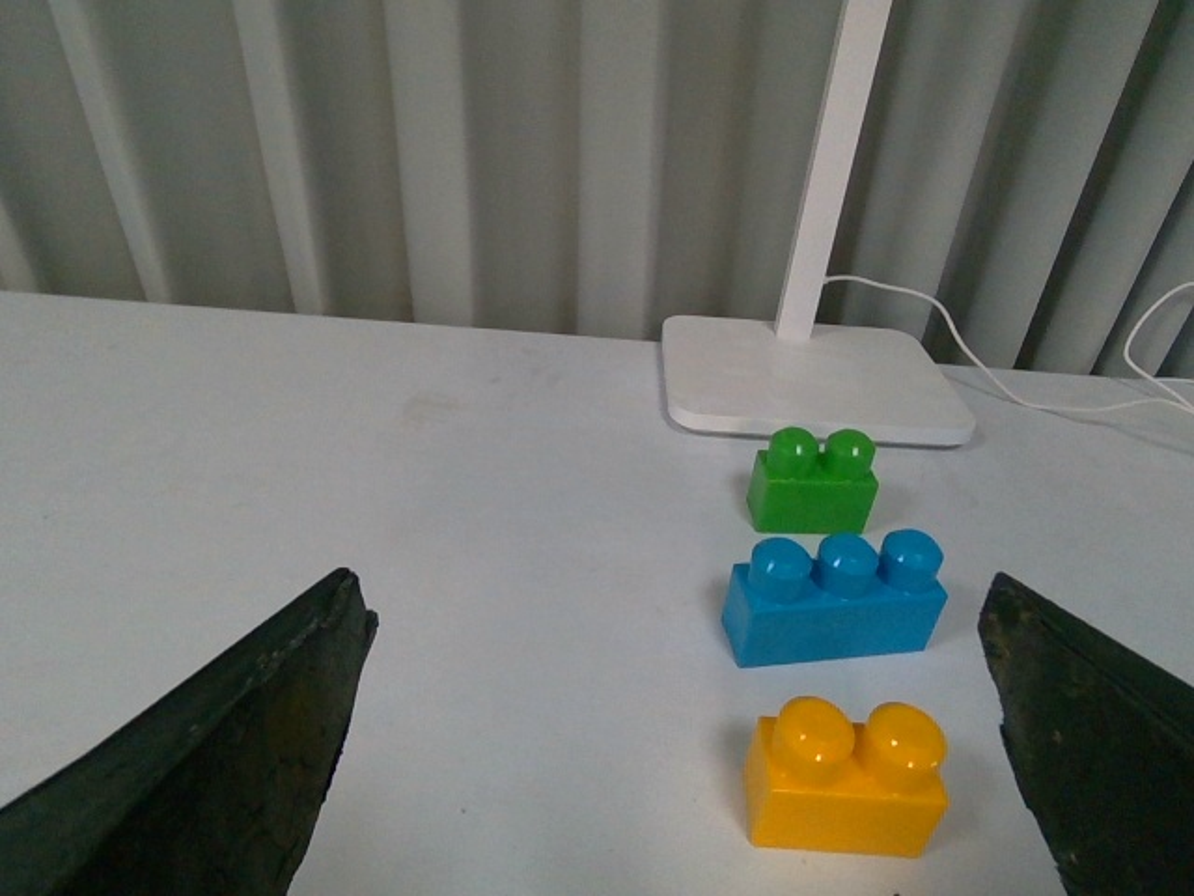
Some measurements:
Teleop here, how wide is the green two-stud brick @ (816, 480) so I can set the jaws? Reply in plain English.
The physical width of the green two-stud brick @ (816, 480) comes out to 2.7 inches.
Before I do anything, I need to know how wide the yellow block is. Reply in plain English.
The estimated width of the yellow block is 2.7 inches.
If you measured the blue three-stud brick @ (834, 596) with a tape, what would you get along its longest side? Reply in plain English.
Taking its longest dimension, the blue three-stud brick @ (834, 596) measures about 3.9 inches.
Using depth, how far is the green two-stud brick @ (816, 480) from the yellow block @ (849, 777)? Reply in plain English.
The distance of the green two-stud brick @ (816, 480) from the yellow block is about 7.2 inches.
